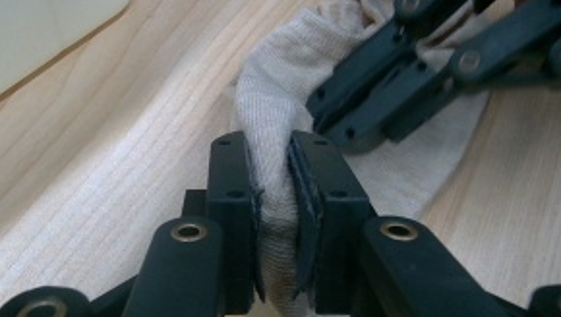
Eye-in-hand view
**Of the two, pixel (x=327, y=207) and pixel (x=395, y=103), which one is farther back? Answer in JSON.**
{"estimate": "pixel (x=395, y=103)"}

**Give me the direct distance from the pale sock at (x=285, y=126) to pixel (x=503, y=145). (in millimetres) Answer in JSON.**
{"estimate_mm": 111}

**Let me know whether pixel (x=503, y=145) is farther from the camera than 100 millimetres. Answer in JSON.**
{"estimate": true}

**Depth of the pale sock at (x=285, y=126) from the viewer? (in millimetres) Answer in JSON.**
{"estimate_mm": 113}

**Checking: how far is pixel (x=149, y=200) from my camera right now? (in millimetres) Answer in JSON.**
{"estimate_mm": 139}

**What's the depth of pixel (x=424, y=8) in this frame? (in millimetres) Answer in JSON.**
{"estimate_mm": 118}

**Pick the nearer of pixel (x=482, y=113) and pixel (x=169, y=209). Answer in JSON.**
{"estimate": "pixel (x=169, y=209)"}

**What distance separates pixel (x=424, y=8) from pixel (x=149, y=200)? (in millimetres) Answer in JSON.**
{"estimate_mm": 101}

